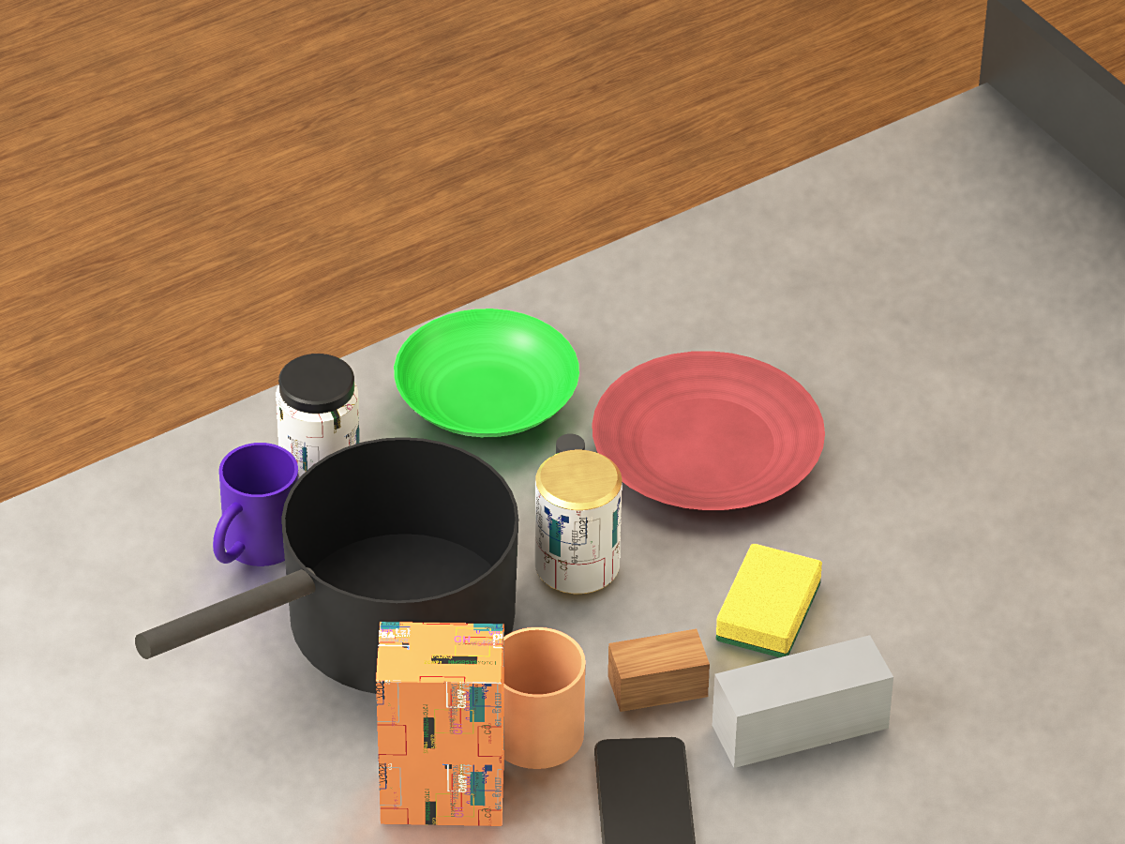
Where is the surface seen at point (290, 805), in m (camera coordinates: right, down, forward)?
(-0.224, 0.315, 3.309)

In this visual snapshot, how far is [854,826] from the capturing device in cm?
329.8

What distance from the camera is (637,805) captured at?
130.01 inches

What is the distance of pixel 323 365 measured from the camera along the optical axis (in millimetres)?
3524

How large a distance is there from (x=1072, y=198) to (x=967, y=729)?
2.340 feet

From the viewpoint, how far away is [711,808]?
10.863 ft

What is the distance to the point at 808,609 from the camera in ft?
11.40

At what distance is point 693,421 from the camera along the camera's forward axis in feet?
11.96

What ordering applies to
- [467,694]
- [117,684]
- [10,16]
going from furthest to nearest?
[10,16]
[117,684]
[467,694]

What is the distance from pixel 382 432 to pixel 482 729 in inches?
19.46

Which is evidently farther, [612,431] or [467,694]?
[612,431]

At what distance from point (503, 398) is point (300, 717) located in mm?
428

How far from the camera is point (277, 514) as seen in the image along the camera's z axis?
3.47 metres

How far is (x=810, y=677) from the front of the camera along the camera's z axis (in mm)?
3335

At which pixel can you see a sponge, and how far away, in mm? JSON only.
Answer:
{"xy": [769, 600], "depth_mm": 3448}

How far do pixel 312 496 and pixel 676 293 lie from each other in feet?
1.62

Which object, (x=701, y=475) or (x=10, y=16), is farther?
(x=10, y=16)

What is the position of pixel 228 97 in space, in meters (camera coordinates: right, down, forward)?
(-0.439, -0.427, 5.282)

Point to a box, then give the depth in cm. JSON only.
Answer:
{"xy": [441, 723], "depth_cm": 321.0}
